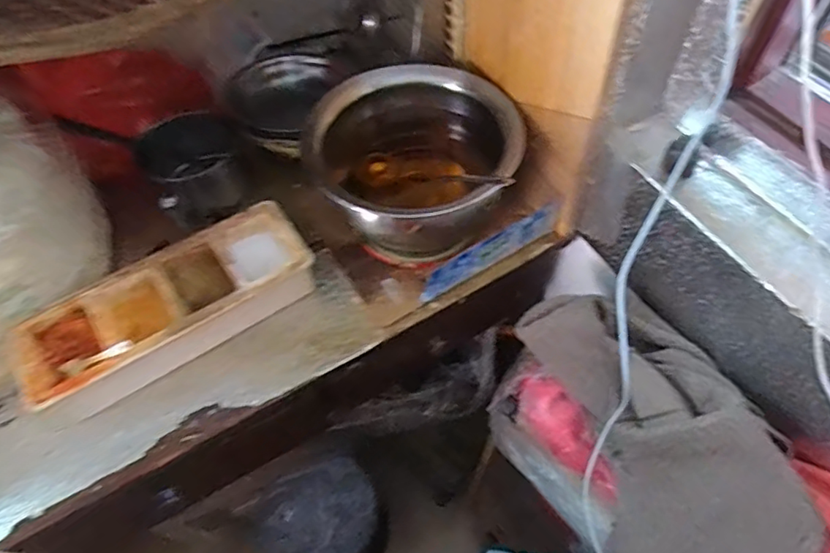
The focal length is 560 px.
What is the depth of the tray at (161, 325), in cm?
64.8
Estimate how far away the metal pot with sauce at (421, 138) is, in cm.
73.1
